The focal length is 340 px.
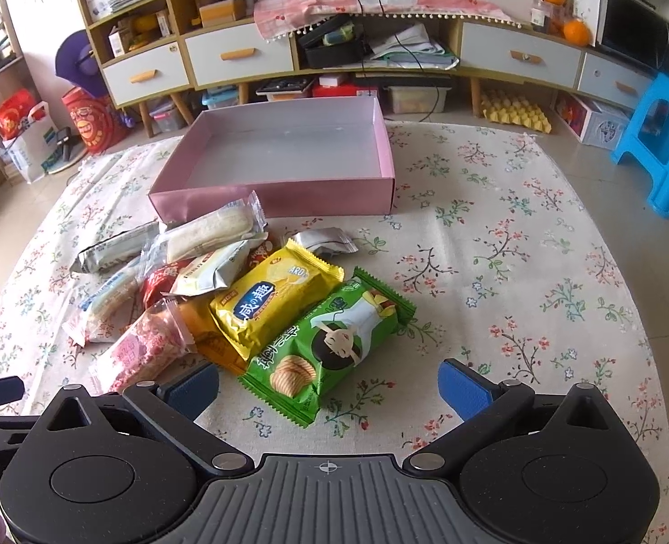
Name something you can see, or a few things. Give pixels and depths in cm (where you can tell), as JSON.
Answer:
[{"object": "yellow packet", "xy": [270, 300], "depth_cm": 21.8}, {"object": "empty pink box", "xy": [284, 159], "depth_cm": 40.2}, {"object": "blue stool", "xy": [659, 141]}, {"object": "green crisp packet", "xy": [329, 345], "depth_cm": 20.3}]

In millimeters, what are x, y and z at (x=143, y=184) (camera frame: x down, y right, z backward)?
(-124, -264, -404)

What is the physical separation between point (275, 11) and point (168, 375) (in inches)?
42.71

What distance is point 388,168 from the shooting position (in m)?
0.325

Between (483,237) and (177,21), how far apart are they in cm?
117.9

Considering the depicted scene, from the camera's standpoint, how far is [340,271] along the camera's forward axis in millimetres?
228

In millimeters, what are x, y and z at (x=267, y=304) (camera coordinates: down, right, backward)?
(21, -44, -216)

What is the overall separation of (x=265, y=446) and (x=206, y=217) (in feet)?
0.646

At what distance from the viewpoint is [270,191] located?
0.311 meters

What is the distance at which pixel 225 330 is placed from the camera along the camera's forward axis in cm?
21.7

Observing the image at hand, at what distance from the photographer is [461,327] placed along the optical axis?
0.815 feet

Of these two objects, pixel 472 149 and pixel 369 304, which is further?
pixel 472 149

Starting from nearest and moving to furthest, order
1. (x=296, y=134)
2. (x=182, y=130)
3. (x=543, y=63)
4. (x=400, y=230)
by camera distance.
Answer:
(x=400, y=230) < (x=296, y=134) < (x=543, y=63) < (x=182, y=130)

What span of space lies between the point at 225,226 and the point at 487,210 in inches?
10.30

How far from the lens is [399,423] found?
0.678 feet

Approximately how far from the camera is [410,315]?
23.4 centimetres

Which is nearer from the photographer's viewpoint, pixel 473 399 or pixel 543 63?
pixel 473 399

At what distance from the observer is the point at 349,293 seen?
22.4 cm
